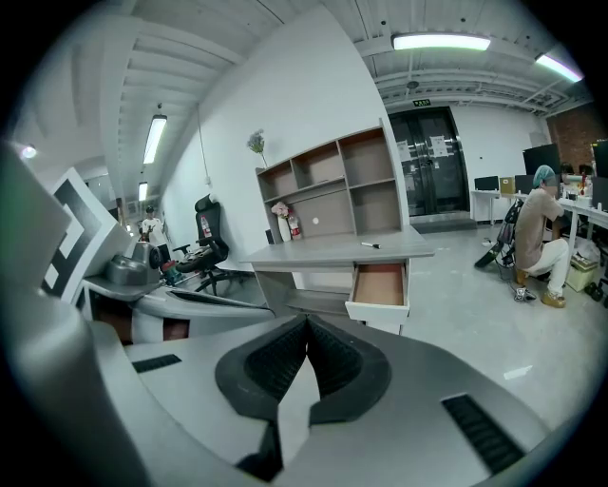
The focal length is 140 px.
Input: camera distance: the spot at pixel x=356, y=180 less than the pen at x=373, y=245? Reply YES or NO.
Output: NO
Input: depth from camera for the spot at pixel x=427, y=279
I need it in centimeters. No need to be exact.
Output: Its depth is about 120 cm.
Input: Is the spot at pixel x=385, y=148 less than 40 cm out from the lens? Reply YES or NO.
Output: NO
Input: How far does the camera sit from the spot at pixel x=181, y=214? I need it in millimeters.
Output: That's 2249 mm.
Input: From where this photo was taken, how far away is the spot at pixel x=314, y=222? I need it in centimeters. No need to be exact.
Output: 103 cm, roughly.
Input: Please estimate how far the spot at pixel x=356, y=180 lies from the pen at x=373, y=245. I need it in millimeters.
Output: ~469 mm
